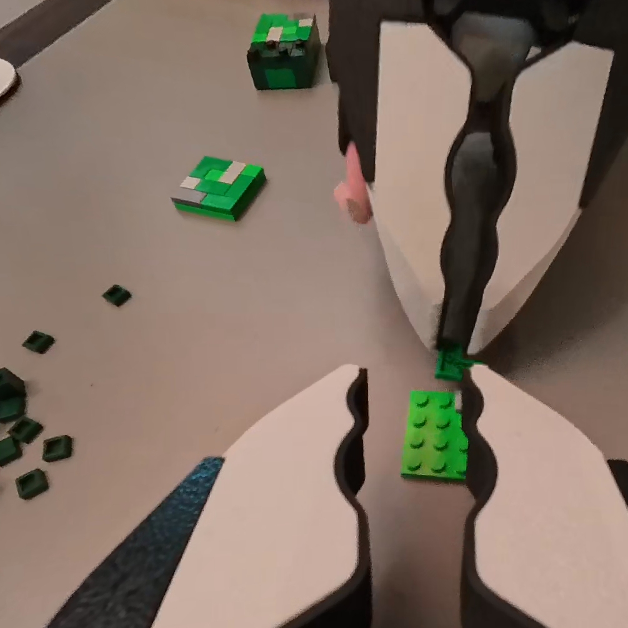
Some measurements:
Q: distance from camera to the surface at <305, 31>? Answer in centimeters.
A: around 32.6 centimeters
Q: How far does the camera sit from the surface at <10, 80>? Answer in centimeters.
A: around 37.0 centimeters
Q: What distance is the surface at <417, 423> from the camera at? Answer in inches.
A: around 6.5 inches
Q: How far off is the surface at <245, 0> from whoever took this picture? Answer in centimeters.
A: around 40.5 centimeters
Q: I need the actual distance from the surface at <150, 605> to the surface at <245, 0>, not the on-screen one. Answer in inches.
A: around 16.4 inches
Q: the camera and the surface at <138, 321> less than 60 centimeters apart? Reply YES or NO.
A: YES
